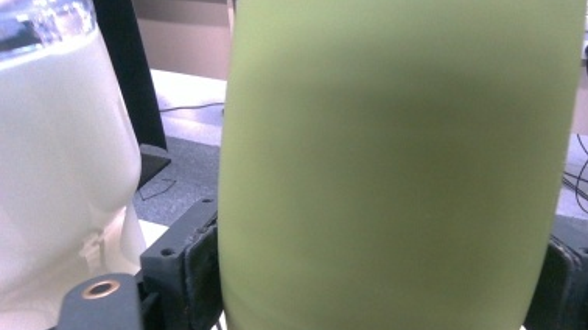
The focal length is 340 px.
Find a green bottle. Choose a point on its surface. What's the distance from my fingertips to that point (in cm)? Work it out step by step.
Where the fingertips would meet: pixel (356, 205), depth: about 11.2 cm
Green bottle: pixel (402, 97), depth: about 4.7 cm
Forward = object depth - fingertip depth = 4.7 - 11.2 = -6.5 cm
Right of the fingertips: about 0.1 cm
Down from the fingertips: about -1.9 cm
Straight-line distance = sqrt(forward^2 + right^2 + down^2) = sqrt((-6.5)^2 + 0.1^2 + (-1.9)^2) = 6.8 cm
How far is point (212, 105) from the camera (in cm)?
208.4
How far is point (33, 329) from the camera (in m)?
0.09
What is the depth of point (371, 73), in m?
0.05
